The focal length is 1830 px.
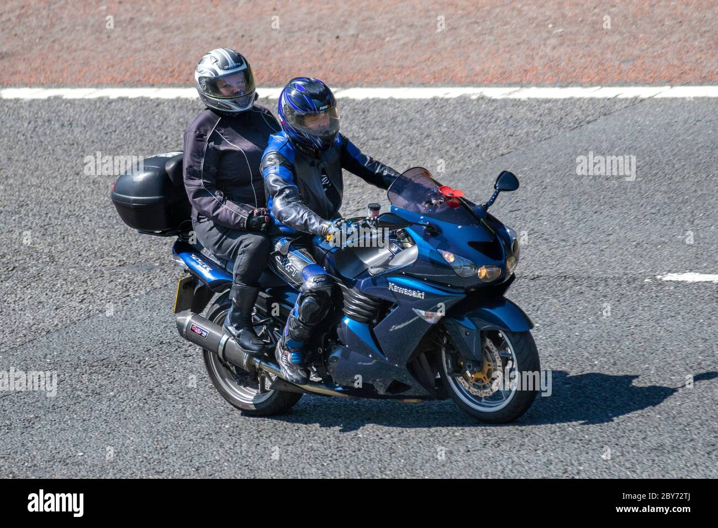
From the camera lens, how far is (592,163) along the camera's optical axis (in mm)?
18391

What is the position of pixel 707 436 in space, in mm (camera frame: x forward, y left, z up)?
(9609, -1824, -901)

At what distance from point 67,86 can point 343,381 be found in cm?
1571

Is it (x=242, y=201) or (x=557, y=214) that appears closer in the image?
(x=242, y=201)

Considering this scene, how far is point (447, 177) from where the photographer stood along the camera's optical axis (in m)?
18.5

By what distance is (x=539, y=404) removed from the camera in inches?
414

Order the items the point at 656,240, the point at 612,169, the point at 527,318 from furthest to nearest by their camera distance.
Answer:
the point at 612,169
the point at 656,240
the point at 527,318

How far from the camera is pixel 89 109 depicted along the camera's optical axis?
23.4 metres

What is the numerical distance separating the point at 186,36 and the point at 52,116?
17.0 feet

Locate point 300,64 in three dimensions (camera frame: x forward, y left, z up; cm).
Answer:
(2575, 83, 279)

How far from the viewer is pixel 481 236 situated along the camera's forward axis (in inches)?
372

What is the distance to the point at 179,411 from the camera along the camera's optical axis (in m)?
11.1

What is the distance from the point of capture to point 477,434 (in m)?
9.94

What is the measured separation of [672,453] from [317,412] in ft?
8.26

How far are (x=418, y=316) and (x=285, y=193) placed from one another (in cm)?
96

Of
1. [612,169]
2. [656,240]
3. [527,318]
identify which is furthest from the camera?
[612,169]

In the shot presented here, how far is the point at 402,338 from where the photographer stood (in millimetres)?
9883

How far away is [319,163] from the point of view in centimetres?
1044

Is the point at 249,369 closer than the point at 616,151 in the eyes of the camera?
Yes

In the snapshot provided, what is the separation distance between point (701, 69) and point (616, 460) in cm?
1406

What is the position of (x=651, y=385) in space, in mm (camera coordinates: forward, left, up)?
(10812, -1723, -714)

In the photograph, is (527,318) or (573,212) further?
(573,212)

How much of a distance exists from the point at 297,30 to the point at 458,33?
2.82m
